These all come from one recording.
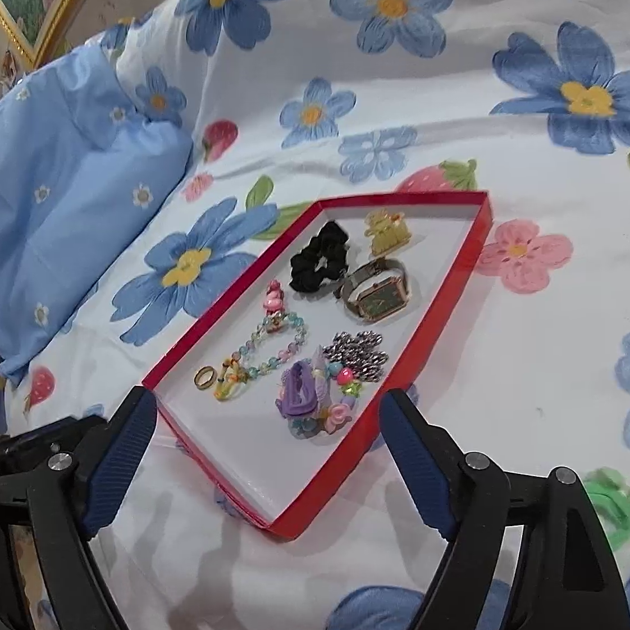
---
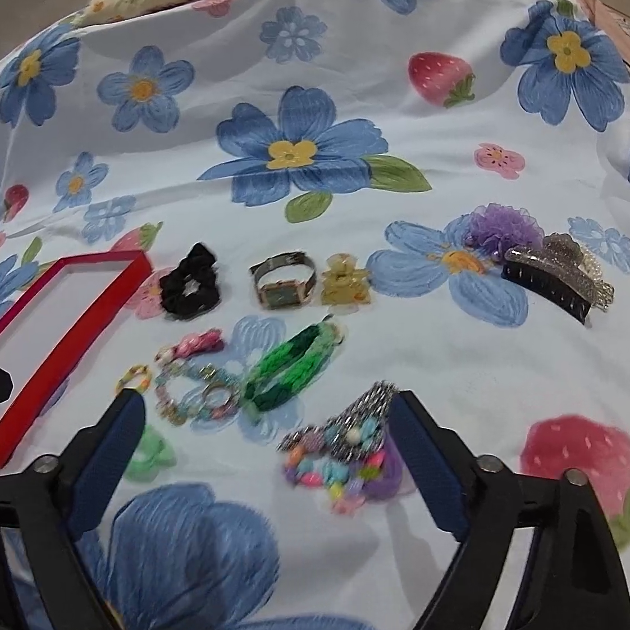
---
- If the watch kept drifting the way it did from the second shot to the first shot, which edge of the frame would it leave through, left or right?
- right
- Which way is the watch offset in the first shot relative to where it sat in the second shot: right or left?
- right
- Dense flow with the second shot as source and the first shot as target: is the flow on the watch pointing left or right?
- right
